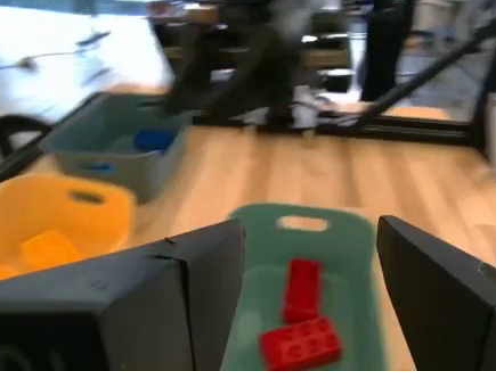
Which word wrongly describes where the red block located at <302, 280> is relative to the yellow block located at <49, 250>, right or left? left
Looking through the wrist camera, on which side of the gripper would you not find the yellow block located at <49, 250>: left or right? right
